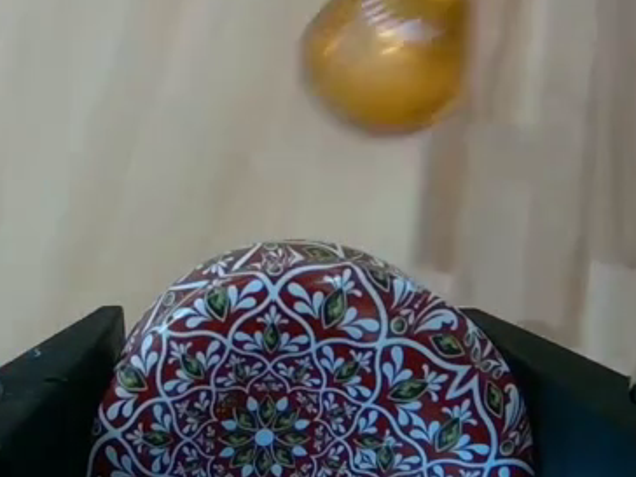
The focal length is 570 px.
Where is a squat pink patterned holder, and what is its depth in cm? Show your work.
Location: (311, 432)
Edge pixels: (105, 399), (521, 399)
Span in pixels = 521 − 105 = 416 px
True span ≈ 5.6 cm
Distance from the camera = focal length × true span ÷ span in pixels = 570 × 5.6 ÷ 416 = 7.7 cm
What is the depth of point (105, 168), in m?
0.221
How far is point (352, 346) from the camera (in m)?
0.072
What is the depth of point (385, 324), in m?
0.073
